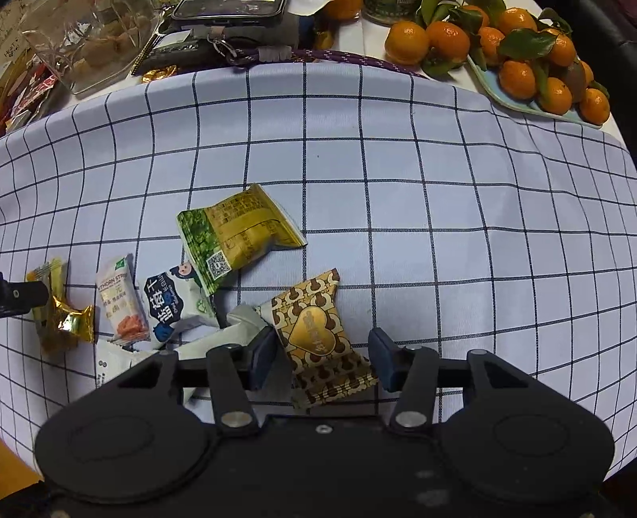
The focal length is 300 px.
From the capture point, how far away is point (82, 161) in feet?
0.634

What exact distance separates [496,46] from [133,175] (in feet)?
1.124

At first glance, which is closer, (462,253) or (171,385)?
(171,385)

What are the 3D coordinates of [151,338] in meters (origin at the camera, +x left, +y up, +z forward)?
(0.105, -0.045, 0.154)

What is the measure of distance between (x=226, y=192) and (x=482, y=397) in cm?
18.9

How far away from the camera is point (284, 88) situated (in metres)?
0.188

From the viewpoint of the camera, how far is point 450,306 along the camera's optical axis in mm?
176

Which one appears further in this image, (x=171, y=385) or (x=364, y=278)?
(x=364, y=278)

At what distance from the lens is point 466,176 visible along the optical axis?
195 millimetres

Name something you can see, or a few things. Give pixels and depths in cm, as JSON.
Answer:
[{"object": "brown heart-print packet", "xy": [319, 331], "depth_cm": 13.6}]

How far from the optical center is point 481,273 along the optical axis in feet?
0.588

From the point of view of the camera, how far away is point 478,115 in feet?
0.668

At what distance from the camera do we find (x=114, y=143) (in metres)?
0.192

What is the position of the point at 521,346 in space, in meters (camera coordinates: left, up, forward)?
(-0.137, -0.058, 0.170)

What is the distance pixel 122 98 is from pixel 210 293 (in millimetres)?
179

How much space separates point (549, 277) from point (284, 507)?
0.758 feet

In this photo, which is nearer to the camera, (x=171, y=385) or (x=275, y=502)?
(x=275, y=502)

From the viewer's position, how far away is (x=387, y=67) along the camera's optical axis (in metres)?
0.193
